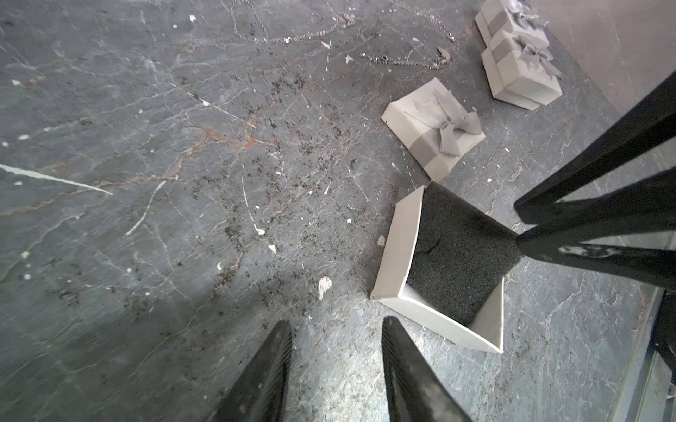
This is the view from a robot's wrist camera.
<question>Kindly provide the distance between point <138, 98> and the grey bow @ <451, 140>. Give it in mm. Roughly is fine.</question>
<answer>225 mm</answer>
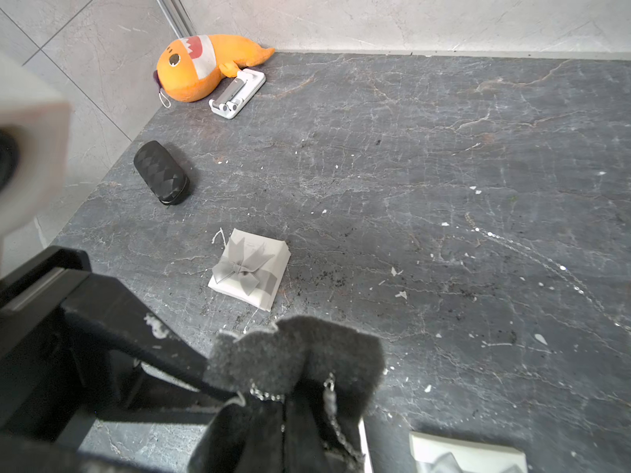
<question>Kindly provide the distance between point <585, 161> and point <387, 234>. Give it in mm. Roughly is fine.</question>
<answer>209 mm</answer>
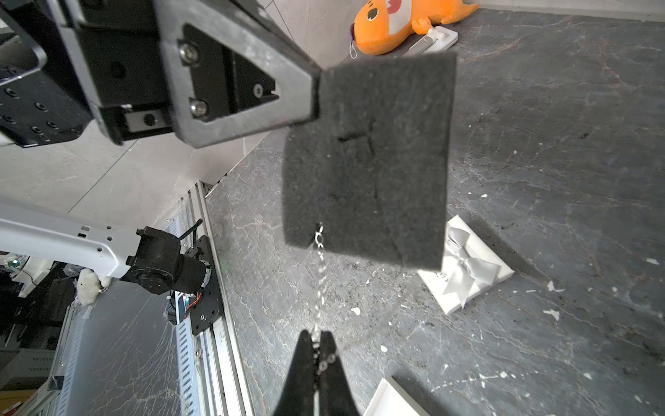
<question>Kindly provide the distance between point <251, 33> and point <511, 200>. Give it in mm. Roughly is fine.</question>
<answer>325 mm</answer>
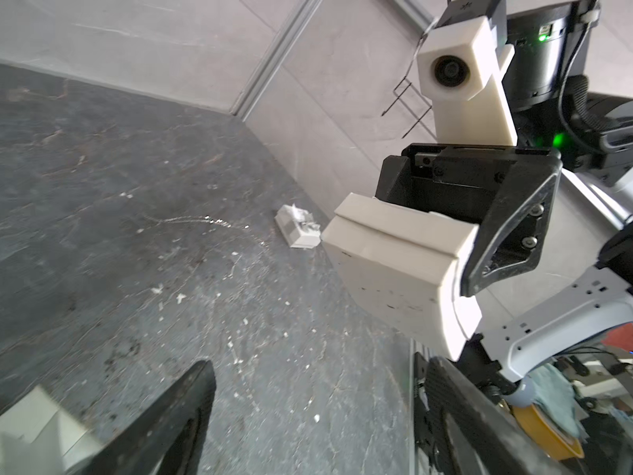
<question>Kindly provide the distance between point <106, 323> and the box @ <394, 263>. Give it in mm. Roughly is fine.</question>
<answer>251 mm</answer>
